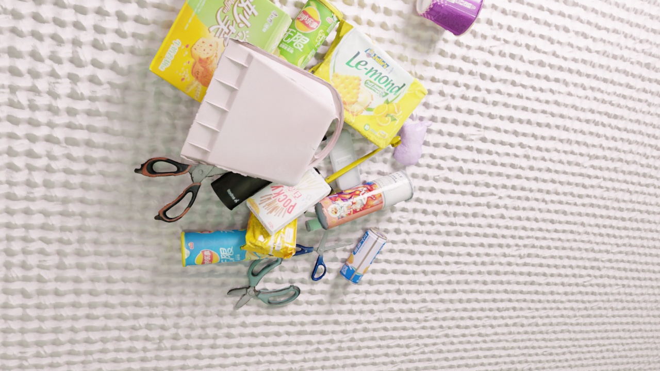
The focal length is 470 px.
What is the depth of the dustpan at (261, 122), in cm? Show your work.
Edge pixels: (203, 96), (330, 152)
Actual size across the view ≈ 24.9 cm
Size in pixels = √((330 − 203)² + (152 − 96)²) = 139 px
Distance = focal length × actual size ÷ size in pixels = 470 × 24.9 ÷ 139 = 84.2 cm
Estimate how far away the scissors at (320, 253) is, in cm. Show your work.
Edge pixels: (349, 242), (315, 281)
Actual size across the view ≈ 11.8 cm
Size in pixels = √((349 − 315)² + (281 − 242)²) = 52 px
Distance = focal length × actual size ÷ size in pixels = 470 × 11.8 ÷ 52 = 106.7 cm
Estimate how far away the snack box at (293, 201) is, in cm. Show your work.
Edge pixels: (257, 218), (320, 174)
Actual size across the view ≈ 15.8 cm
Size in pixels = √((320 − 257)² + (218 − 174)²) = 77 px
Distance = focal length × actual size ÷ size in pixels = 470 × 15.8 ÷ 77 = 96.4 cm
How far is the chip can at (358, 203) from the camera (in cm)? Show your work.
Edge pixels: (317, 216), (412, 182)
Actual size across the view ≈ 22.2 cm
Size in pixels = √((412 − 317)² + (216 − 182)²) = 101 px
Distance = focal length × actual size ÷ size in pixels = 470 × 22.2 ÷ 101 = 103.3 cm
